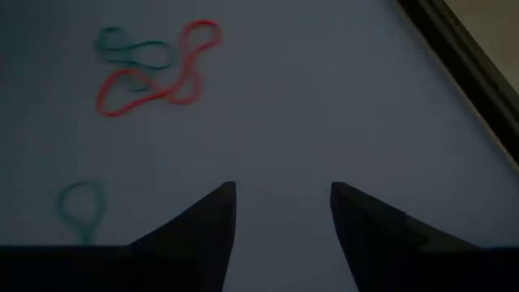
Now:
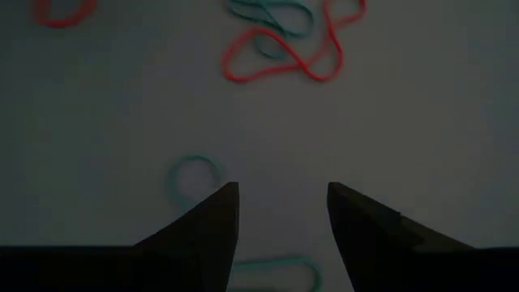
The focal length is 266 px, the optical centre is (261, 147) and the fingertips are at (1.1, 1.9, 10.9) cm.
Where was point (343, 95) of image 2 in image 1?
[203, 112]
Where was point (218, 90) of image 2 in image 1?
[95, 125]
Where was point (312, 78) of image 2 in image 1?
[174, 102]
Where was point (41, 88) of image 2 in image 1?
out of view
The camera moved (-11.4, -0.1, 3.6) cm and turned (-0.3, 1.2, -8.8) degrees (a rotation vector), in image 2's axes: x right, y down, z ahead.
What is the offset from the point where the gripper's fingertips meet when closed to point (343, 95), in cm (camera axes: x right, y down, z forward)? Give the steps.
Match in image 1: (203, 112)
Lens distortion: small
With the camera's turn undone = (203, 112) rotated by (0.3, -1.2, 8.8) degrees = (203, 101)
Disparity in x = 203 − 343 = -140 px
Pixels from centre = 203 − 261 = -58 px
Depth = (focal length × move right − pixels from centre × move ahead) ÷ disparity = (266 × (-11.4) − (-58) × 3.6) ÷ (-140) = (-3032.4 − (-208.8)) ÷ (-140) = -2823.6 ÷ (-140) = 20.2 cm
Right of the camera = (x − centre x) × depth ÷ focal length = (343 − 261) × 20.2 ÷ 266 = 6.2 cm
Down from the camera = (y − centre y) × depth ÷ focal length = (95 − 147) × 20.2 ÷ 266 = -3.9 cm
Offset = (right, down, depth) − fingertips = (6.2, -3.9, 20.2) − (1.1, 1.9, 10.9) = (5.1, -5.8, 9.3) cm
Is that point where the fingertips would close? no
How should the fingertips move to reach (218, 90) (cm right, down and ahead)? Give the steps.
Match in image 1: (95, 125)
Lens distortion: small
With the camera's turn undone = (95, 125) rotated by (0.3, -1.2, 8.8) degrees = (93, 97)
Disparity in x = 93 − 218 = -125 px
Pixels from centre = 93 − 261 = -168 px
Depth = (focal length × move right − pixels from centre × move ahead) ÷ disparity = (266 × (-11.4) − (-168) × 3.6) ÷ (-125) = (-3032.4 − (-604.8)) ÷ (-125) = -2427.6 ÷ (-125) = 19.4 cm
Right of the camera = (x − centre x) × depth ÷ focal length = (218 − 261) × 19.4 ÷ 266 = -3.1 cm
Down from the camera = (y − centre y) × depth ÷ focal length = (90 − 147) × 19.4 ÷ 266 = -4.2 cm
Offset = (right, down, depth) − fingertips = (-3.1, -4.2, 19.4) − (1.1, 1.9, 10.9) = (-4.2, -6.1, 8.5) cm
Is that point where the fingertips would close? no
